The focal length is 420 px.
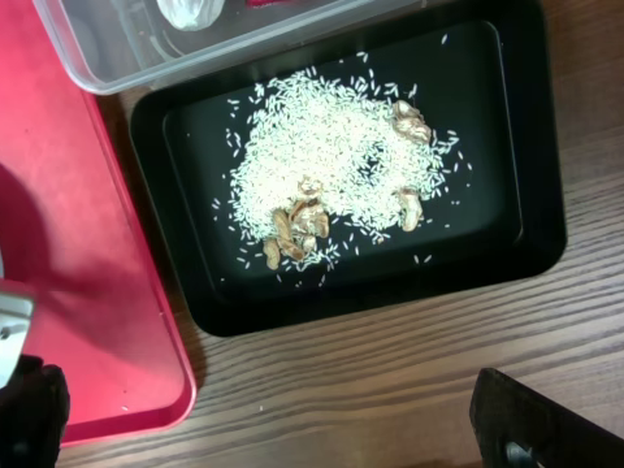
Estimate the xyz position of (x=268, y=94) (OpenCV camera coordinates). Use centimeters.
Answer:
(-3.2, -10.2, 30.7)

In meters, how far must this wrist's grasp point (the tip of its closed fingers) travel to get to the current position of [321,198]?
0.239

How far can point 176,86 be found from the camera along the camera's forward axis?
0.958 ft

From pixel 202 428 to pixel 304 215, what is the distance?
0.227 meters

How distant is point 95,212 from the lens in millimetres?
332

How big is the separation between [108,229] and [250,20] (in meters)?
0.198

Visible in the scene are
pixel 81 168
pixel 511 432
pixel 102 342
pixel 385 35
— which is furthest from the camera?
pixel 102 342

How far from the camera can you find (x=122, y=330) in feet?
1.178

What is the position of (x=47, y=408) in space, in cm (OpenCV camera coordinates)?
(-5.5, 3.6, 8.2)

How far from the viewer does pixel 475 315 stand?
352 mm

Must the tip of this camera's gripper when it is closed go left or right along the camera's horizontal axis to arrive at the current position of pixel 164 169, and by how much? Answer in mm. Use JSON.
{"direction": "left", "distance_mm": 103}

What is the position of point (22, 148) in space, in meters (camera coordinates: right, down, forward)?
(-0.235, -0.069, 0.318)

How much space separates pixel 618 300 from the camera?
34.8 cm

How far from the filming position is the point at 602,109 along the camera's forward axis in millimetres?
312

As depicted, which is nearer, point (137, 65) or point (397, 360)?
point (137, 65)

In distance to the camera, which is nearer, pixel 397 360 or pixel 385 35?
pixel 385 35

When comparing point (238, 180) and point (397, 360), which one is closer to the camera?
point (238, 180)

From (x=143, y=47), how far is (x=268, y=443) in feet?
1.160

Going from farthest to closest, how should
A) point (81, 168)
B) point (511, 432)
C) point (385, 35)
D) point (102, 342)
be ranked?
point (102, 342) > point (81, 168) > point (385, 35) > point (511, 432)

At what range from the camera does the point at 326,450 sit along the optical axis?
0.388 metres

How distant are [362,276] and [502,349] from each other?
5.13 inches

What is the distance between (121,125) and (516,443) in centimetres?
32.2

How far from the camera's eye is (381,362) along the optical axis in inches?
14.34

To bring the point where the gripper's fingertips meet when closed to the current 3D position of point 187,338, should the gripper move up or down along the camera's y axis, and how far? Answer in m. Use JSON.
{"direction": "down", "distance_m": 0.057}

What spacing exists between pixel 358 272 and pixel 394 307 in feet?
0.140

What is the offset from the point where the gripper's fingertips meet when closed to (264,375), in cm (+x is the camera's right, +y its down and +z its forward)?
(-3.2, 9.0, 27.5)

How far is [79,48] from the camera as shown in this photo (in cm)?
21.5
